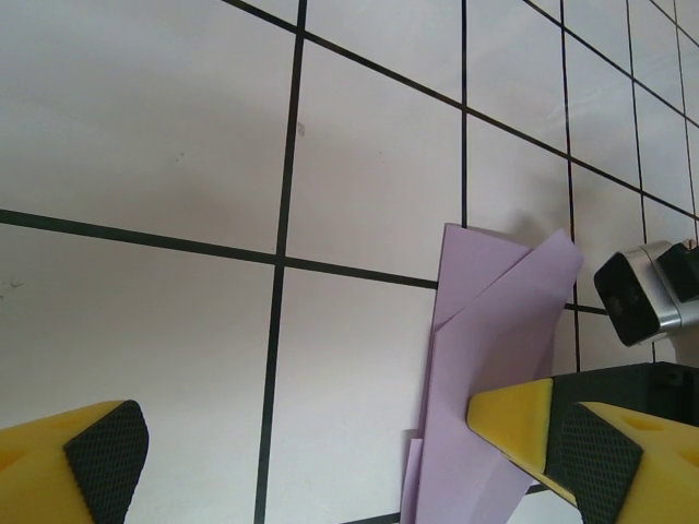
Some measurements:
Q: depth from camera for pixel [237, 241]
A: 158 millimetres or so.
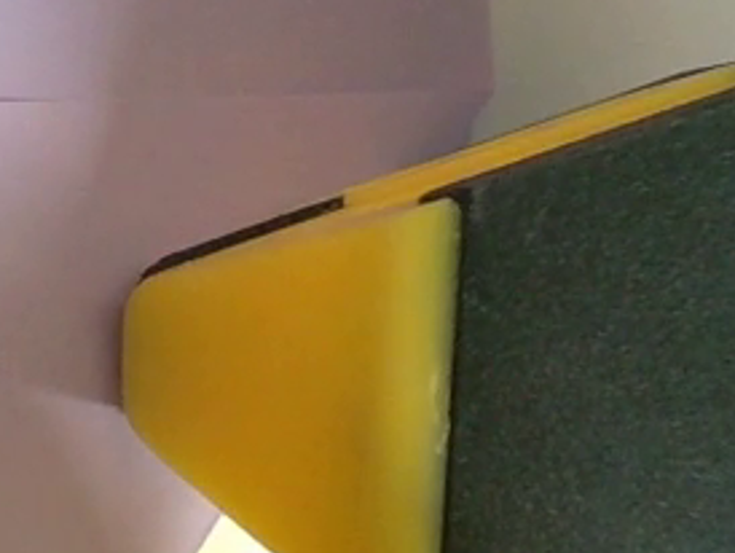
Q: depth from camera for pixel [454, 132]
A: 138 millimetres or so.
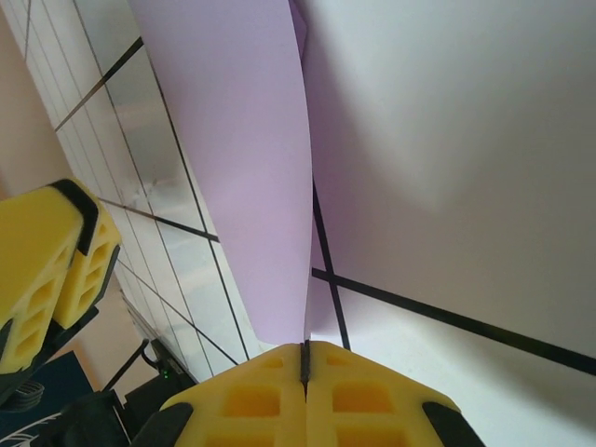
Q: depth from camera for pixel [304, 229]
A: 120 millimetres or so.
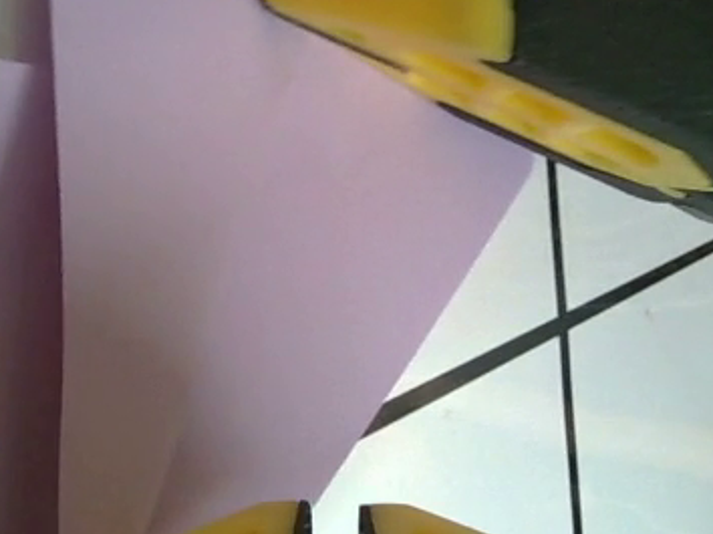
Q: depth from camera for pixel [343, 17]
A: 95 millimetres or so.
